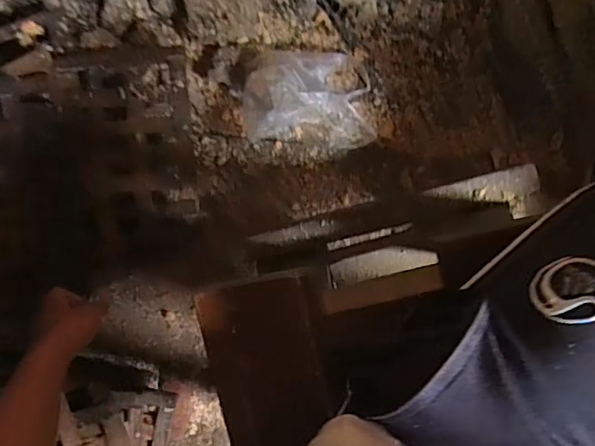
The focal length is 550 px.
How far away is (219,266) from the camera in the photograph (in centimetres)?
92.5

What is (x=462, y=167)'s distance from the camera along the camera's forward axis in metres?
0.89

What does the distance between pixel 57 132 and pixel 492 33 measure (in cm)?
69.2

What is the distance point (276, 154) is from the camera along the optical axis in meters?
0.89

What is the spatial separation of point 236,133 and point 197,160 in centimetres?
8.0

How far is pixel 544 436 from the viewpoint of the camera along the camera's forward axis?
27.7 cm

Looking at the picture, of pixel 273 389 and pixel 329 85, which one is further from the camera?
pixel 329 85

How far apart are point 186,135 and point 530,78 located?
54.2 centimetres

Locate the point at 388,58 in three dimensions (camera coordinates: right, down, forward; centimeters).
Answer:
(14.5, -26.3, 87.3)

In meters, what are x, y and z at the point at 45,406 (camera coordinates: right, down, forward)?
(-0.215, 0.157, 0.466)

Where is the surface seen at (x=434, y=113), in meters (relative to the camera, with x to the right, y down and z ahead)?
(0.220, -0.177, 0.879)

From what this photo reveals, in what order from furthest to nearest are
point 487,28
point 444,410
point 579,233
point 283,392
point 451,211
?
point 487,28 → point 451,211 → point 283,392 → point 579,233 → point 444,410

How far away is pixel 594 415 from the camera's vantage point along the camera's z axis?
0.910 feet

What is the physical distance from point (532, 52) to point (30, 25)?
2.591 feet

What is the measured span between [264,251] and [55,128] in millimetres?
386

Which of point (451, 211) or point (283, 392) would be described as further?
point (451, 211)

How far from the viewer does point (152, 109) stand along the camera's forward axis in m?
0.85

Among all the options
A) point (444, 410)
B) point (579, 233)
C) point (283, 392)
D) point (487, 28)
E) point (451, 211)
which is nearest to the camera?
point (444, 410)

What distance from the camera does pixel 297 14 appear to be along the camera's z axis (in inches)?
34.57

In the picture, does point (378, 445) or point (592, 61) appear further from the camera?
point (592, 61)

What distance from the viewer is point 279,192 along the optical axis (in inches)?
35.83

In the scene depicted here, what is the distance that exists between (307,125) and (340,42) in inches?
5.63

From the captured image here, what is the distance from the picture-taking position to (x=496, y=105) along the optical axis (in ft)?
2.82
